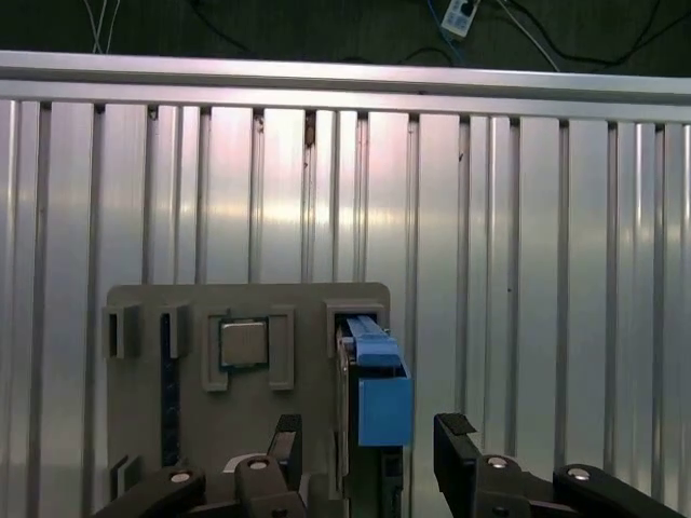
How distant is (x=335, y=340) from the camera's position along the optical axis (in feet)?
0.945

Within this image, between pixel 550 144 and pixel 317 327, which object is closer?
pixel 317 327

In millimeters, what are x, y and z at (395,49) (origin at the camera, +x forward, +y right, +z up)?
(1192, 148, 601)

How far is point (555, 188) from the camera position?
33.7 centimetres

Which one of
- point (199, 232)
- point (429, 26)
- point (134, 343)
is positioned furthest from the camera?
point (429, 26)

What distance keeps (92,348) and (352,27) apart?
1149 millimetres

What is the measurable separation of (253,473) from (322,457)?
0.755 feet

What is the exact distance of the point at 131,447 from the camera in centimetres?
30.9

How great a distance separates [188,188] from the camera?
325 mm

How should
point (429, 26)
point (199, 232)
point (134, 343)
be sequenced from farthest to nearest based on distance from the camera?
point (429, 26) > point (199, 232) > point (134, 343)

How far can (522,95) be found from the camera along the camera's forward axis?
338 millimetres

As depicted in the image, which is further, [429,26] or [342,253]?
[429,26]

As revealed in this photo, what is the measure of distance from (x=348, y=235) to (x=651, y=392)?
271 mm

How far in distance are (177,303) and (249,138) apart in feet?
0.443

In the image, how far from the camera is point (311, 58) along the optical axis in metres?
1.182

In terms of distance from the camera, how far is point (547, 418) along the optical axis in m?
0.332

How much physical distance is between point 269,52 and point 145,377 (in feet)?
3.594

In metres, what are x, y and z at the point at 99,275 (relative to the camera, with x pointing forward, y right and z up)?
(0.320, -0.183, -0.009)

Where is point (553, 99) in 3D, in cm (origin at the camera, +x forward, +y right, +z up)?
(34.1, 16.9, 13.2)

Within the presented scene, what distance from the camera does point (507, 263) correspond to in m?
0.335

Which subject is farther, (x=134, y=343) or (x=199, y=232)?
(x=199, y=232)

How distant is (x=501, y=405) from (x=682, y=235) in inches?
7.93

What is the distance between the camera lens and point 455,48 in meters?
1.203
